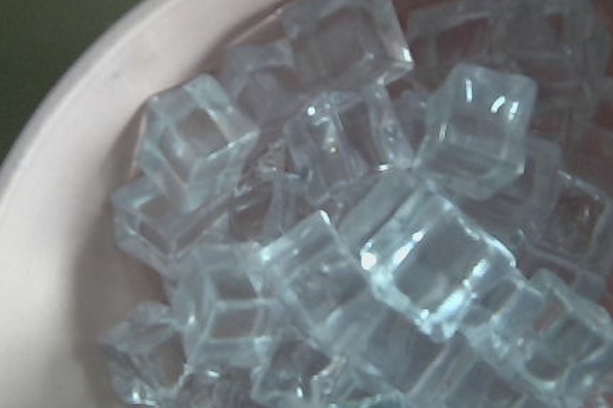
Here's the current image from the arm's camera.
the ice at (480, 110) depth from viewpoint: 15.5 cm
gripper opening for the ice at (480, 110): 2.3 cm
